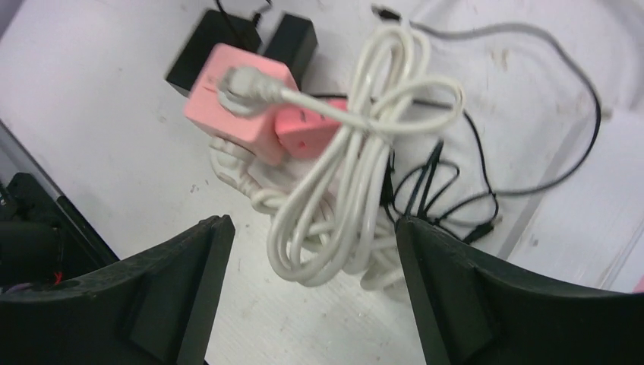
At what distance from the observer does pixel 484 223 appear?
0.241 meters

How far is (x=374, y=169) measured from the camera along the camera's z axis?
0.633 ft

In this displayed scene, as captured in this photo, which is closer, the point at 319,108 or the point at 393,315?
the point at 319,108

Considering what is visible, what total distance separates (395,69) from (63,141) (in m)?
0.382

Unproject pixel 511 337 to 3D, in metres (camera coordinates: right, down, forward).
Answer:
(0.038, 0.030, 0.064)

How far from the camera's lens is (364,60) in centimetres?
19.8

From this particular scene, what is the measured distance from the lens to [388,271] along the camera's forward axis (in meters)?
0.223

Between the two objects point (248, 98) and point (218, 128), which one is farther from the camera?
point (218, 128)

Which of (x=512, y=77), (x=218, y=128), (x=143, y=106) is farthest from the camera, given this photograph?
(x=143, y=106)

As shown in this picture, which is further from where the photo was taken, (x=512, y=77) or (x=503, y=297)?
(x=512, y=77)

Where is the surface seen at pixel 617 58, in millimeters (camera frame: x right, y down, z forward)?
(208, -86, 228)

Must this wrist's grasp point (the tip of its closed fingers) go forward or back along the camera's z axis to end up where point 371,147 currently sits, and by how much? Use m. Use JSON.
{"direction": "forward", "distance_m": 0.044}

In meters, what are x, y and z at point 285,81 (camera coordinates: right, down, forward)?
(-0.023, -0.067, 0.221)

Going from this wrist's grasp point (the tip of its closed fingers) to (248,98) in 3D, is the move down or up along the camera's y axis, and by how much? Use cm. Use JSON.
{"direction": "up", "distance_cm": 6.7}

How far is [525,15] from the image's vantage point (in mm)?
248

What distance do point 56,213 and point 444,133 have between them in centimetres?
40.3

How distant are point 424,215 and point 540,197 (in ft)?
0.264

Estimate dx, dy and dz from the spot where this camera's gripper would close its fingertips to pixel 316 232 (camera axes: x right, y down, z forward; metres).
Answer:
(0.001, 0.015, 0.070)

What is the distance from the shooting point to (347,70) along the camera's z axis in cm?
28.5

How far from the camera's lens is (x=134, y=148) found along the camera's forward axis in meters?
0.342

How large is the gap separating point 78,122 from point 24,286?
17.8 cm

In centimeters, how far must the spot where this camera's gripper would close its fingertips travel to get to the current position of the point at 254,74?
9.7

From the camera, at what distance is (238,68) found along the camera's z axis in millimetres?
194

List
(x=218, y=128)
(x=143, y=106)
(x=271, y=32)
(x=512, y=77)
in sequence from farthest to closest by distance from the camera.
(x=143, y=106), (x=271, y=32), (x=512, y=77), (x=218, y=128)

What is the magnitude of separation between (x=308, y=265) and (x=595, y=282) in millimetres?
171

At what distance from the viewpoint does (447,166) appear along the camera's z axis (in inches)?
9.96
